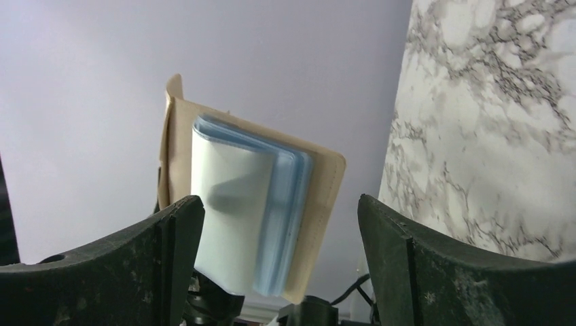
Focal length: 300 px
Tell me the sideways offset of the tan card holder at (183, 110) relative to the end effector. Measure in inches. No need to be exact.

2 to the left

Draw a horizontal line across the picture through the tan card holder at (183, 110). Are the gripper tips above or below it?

below

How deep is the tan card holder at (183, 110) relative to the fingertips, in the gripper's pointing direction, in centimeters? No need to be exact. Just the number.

5

